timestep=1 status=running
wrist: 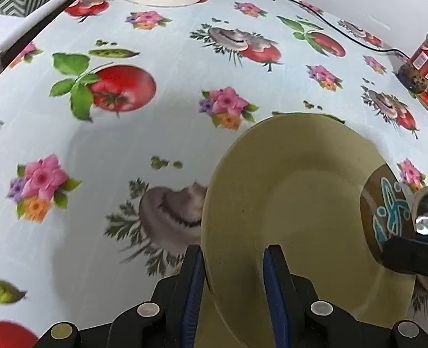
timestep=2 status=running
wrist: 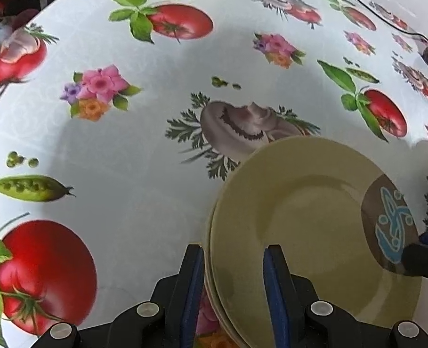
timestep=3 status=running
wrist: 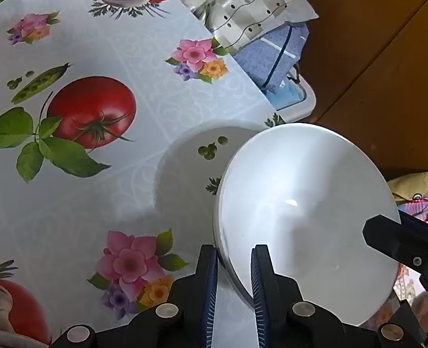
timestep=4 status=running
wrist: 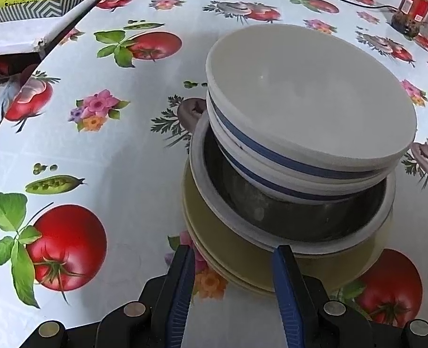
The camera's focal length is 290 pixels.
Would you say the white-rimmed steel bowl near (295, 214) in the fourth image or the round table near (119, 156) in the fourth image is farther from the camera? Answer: My answer is the round table.
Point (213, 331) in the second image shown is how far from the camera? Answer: About 145 millimeters.
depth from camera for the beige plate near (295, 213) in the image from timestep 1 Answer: Roughly 144 millimeters.
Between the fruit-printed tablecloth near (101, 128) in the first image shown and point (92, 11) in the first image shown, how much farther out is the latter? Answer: By about 89 millimeters.
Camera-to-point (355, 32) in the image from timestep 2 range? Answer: Roughly 367 millimeters.
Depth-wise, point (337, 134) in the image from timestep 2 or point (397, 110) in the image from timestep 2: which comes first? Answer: Point (337, 134) in the image from timestep 2 sits closer.
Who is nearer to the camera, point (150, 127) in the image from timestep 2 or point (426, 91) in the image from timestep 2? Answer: Looks like point (150, 127) in the image from timestep 2.
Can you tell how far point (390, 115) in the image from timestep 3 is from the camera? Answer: About 741 millimeters from the camera.
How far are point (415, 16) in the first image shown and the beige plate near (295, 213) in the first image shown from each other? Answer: About 732 millimeters, straight-line.
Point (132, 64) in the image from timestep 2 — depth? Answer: Estimated at 218 millimeters.
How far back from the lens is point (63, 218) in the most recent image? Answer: Estimated at 198 millimeters.
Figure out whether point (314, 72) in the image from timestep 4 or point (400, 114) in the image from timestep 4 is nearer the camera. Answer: Point (400, 114) in the image from timestep 4.
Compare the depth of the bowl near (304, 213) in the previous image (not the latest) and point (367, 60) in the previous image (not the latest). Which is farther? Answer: Point (367, 60) in the previous image (not the latest), I'd say.
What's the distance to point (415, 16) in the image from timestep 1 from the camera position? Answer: About 523 millimeters from the camera.
